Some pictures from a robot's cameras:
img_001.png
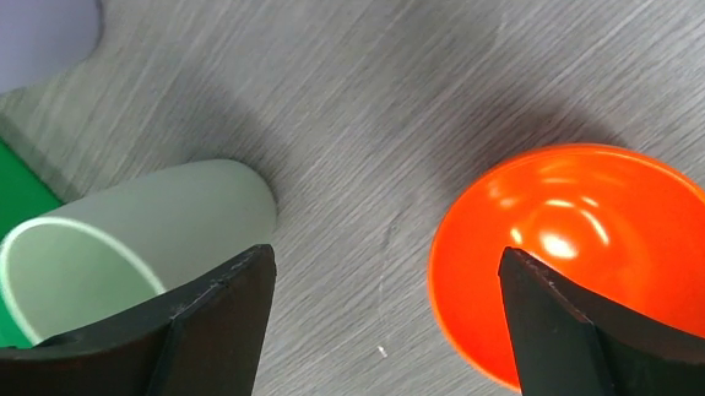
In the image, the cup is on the left.
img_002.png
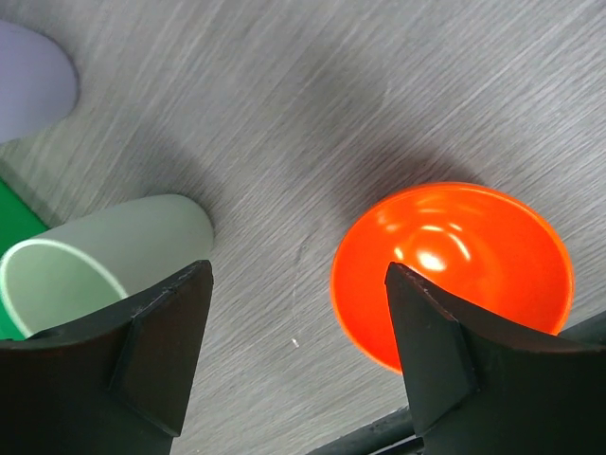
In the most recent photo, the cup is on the left.
